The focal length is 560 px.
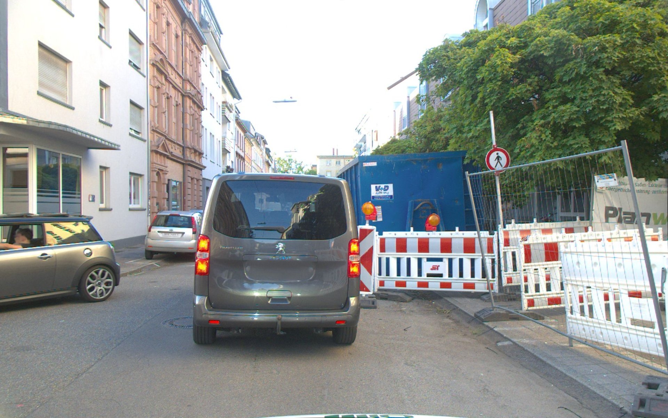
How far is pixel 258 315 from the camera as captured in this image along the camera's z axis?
5650 millimetres

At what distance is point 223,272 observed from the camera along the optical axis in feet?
18.8

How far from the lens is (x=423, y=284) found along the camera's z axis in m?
9.83

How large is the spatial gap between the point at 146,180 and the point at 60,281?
16.8 meters

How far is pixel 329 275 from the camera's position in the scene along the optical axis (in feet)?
19.4

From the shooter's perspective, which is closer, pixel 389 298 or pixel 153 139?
pixel 389 298

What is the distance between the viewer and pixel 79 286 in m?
8.98

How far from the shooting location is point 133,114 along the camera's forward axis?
2362cm

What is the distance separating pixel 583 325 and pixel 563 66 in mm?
4594

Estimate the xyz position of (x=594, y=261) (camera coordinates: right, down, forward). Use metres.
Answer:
(2.65, 0.55, 5.84)

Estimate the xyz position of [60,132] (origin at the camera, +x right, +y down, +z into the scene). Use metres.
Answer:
(-7.27, -1.80, 14.65)

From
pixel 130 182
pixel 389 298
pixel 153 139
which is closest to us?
pixel 389 298

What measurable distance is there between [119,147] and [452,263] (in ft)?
39.0

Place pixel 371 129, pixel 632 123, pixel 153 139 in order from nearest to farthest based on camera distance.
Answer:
1. pixel 632 123
2. pixel 153 139
3. pixel 371 129

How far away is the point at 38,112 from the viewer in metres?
14.8

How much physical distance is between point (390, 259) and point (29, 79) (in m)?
10.3

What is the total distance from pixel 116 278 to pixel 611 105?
8.31 m

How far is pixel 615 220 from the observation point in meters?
9.41

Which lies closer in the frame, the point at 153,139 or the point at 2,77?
the point at 2,77

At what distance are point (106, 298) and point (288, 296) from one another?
4.96m

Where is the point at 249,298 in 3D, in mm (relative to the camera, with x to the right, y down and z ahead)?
(-918, 898, 5721)

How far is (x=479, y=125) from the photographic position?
1017cm

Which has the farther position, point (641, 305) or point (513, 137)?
point (513, 137)
